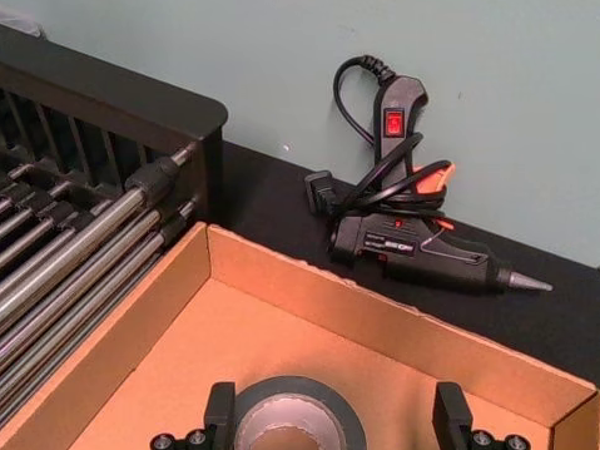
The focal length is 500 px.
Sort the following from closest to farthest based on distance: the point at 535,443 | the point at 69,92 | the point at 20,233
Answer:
the point at 535,443, the point at 69,92, the point at 20,233

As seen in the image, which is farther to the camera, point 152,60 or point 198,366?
point 152,60

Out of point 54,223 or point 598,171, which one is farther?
point 54,223

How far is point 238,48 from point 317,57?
0.182 ft

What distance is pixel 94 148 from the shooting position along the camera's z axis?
0.282 m

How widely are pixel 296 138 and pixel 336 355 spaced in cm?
16.0

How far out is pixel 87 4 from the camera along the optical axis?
1.165ft

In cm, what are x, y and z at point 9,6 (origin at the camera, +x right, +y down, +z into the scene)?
(-22.3, -16.8, 39.4)

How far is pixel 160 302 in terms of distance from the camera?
23.3cm

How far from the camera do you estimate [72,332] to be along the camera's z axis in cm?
19.6

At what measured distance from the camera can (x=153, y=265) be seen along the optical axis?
0.236 meters

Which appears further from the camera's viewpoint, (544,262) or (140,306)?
(544,262)

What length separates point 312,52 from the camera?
296 mm

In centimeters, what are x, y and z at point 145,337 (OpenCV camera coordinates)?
(-7.2, 5.3, 23.2)

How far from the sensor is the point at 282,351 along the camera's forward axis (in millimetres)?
245

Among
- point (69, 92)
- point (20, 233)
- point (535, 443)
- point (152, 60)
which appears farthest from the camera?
point (152, 60)

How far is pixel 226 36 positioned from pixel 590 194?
0.777 feet

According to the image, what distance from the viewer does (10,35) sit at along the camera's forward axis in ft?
0.914

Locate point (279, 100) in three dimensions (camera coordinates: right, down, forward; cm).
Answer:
(-1.3, -8.1, 32.9)

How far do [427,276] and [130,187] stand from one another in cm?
16.2

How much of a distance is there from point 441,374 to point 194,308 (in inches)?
5.11

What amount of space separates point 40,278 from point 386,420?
156mm

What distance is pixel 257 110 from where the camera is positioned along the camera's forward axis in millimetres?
344
